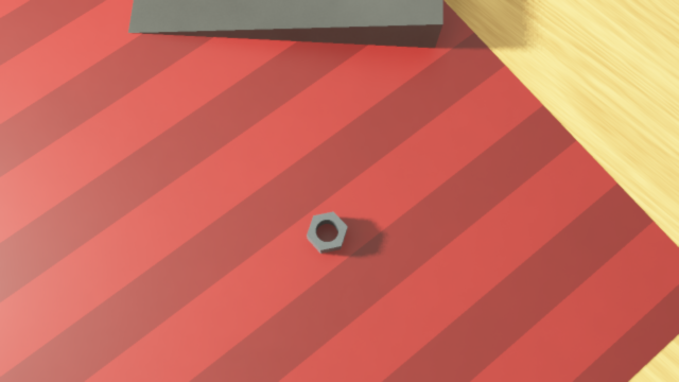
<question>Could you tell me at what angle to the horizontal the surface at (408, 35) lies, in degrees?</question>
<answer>About 90 deg.</answer>
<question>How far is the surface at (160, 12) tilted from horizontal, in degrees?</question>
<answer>About 8 deg.</answer>
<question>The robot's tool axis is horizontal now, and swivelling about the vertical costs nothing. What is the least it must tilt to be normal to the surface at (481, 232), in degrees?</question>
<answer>About 90 deg.</answer>
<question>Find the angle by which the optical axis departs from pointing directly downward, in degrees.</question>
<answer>About 17 deg.</answer>
